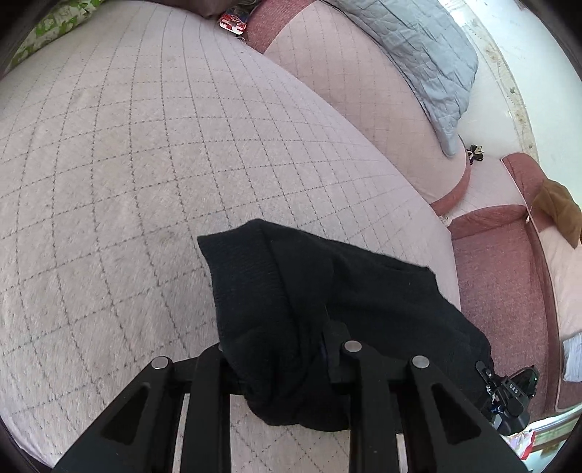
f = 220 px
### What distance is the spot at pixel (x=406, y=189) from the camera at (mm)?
approximately 466 mm

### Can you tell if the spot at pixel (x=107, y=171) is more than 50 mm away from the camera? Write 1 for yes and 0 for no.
1

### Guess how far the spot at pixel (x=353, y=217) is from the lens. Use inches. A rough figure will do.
approximately 11 in

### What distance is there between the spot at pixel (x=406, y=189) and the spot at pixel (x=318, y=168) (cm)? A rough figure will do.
approximately 31 cm

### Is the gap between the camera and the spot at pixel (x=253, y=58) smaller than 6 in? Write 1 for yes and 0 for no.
0

